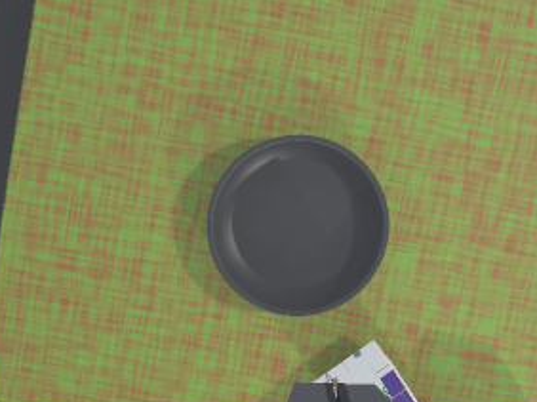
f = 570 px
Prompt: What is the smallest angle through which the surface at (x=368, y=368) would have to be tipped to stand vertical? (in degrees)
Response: 33

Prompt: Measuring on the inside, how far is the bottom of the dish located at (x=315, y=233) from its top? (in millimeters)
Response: 17

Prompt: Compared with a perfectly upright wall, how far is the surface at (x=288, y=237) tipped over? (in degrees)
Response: 90

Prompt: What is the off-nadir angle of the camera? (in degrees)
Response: 5

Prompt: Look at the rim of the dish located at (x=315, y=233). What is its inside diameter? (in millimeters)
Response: 115

